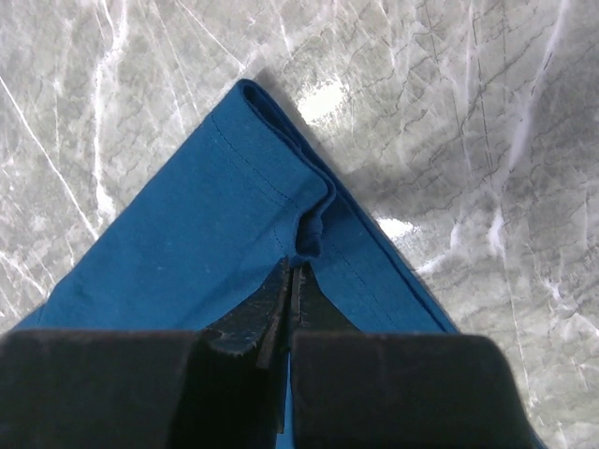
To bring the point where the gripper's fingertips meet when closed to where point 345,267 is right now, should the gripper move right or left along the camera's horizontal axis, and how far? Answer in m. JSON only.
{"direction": "right", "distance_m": 0.023}

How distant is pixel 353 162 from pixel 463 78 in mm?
52

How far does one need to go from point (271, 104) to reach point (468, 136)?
3.16 inches

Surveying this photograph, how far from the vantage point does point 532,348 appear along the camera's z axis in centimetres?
16.5

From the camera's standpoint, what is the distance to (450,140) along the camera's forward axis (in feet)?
0.459

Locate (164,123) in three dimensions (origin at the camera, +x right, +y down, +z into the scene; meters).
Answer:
(-0.072, -0.050, 0.184)

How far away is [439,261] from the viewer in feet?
0.536

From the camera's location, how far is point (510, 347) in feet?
0.555

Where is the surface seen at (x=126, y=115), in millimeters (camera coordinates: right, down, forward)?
(-94, -56, 190)

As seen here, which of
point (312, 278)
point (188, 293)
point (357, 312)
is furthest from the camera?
point (188, 293)

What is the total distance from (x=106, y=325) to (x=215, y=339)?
21.0 cm

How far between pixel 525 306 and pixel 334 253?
0.281ft

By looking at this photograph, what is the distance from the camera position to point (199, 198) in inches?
7.19

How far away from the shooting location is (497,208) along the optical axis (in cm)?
14.5

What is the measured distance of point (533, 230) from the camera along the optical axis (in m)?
0.144

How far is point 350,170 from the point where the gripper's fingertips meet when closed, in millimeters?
49

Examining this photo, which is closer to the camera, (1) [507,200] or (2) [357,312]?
(1) [507,200]

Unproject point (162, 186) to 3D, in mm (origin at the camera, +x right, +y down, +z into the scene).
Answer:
(-75, -19, 191)

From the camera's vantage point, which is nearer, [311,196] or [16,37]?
[311,196]

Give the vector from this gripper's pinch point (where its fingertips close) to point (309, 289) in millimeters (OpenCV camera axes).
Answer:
(6, 1, -41)

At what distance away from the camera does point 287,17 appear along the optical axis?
5.56 inches

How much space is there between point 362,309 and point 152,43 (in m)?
0.158

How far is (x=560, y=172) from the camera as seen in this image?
0.131 metres

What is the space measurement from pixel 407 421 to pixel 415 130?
5.10 inches

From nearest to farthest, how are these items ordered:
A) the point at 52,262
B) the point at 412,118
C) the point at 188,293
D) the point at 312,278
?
the point at 312,278, the point at 412,118, the point at 188,293, the point at 52,262

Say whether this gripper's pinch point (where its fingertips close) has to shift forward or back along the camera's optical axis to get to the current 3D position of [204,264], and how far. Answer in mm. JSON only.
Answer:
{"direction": "forward", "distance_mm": 48}

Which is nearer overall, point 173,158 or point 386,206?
point 386,206
